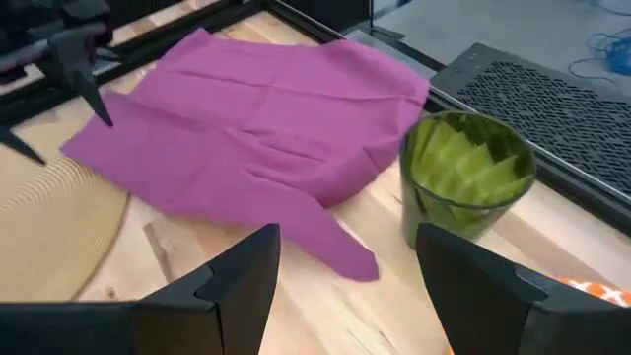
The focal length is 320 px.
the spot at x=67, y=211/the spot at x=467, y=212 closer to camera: The spot at x=467, y=212
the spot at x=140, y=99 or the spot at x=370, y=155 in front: The spot at x=370, y=155
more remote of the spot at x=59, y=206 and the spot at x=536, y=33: The spot at x=536, y=33
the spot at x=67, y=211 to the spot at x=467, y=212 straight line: 43 cm
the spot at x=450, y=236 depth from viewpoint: 9 cm
